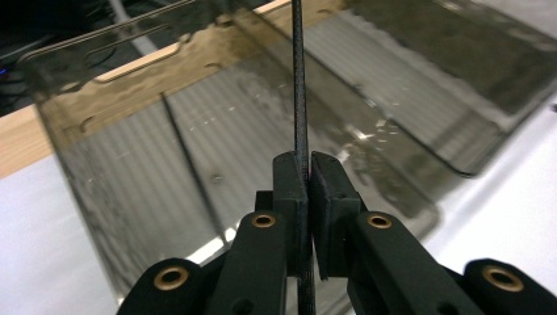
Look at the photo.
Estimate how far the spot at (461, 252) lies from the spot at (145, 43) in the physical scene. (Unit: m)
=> 0.318m
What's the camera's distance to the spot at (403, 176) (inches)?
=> 8.1in
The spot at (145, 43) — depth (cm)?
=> 25.6cm
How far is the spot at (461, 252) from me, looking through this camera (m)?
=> 0.218m
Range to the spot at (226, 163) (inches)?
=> 9.9in
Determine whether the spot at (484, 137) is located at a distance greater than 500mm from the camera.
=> no
